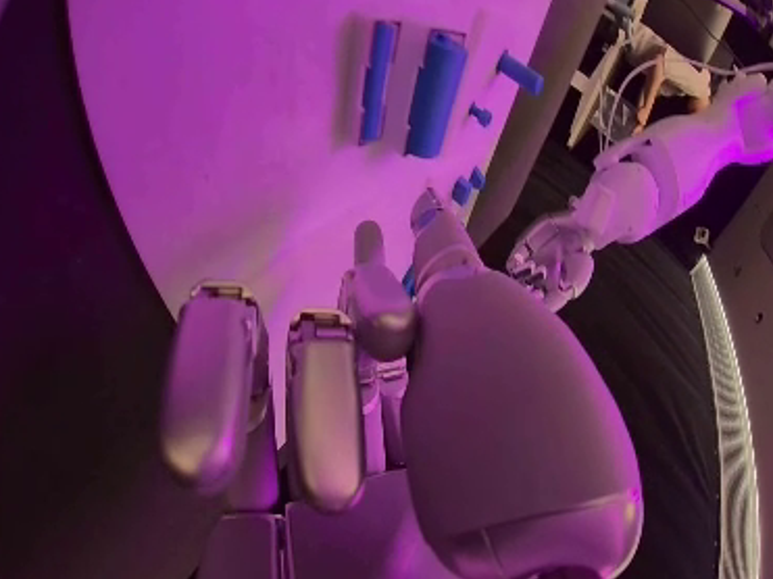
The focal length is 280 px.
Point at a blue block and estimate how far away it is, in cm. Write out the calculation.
Position in the image: (444, 63)
Endpoints: (417, 154), (450, 38)
Size in the image = sqrt((450 - 417)**2 + (154 - 38)**2) = 121 px
Real size ~ 6.0 cm
Distance = focal length * real size / size in the image = 280 * 6.0 / 121 = 13.9 cm
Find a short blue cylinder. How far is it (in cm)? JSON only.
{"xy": [524, 76], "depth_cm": 21.0}
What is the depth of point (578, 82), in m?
1.207
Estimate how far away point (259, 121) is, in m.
0.096
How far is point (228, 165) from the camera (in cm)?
9.5
